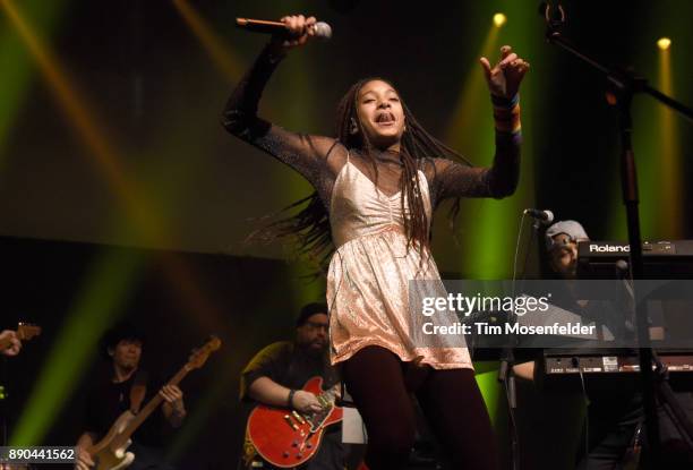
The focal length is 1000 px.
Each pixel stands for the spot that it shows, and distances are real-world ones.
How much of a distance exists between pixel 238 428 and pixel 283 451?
1.06 metres

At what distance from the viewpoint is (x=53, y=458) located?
6.00m

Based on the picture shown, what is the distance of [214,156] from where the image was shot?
6664mm

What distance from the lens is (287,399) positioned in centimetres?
572

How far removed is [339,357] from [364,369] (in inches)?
5.2

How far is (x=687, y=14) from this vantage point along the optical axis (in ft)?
20.3

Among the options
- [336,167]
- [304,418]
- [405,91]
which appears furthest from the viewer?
[405,91]

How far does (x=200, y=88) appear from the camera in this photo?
660 centimetres

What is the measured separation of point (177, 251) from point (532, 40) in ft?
9.05

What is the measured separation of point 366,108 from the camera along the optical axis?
10.4ft

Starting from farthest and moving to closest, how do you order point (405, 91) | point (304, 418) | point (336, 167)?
point (405, 91) > point (304, 418) > point (336, 167)

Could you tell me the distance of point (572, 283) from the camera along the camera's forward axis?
426 cm

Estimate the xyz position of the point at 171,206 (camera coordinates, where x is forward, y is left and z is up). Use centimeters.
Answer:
(658, 115, 19)

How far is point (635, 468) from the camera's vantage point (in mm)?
4211

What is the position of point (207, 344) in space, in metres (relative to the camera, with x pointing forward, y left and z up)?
(6.46, 0.90, -0.71)

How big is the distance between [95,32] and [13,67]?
57 cm

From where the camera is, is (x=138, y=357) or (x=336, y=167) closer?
(x=336, y=167)

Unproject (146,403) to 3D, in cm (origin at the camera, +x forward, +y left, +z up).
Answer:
(627, 126, -106)

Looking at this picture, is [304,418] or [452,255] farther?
[452,255]

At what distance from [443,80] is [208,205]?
1.80m

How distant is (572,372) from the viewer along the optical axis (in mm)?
4152

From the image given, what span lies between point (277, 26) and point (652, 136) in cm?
414

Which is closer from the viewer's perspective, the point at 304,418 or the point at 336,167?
the point at 336,167
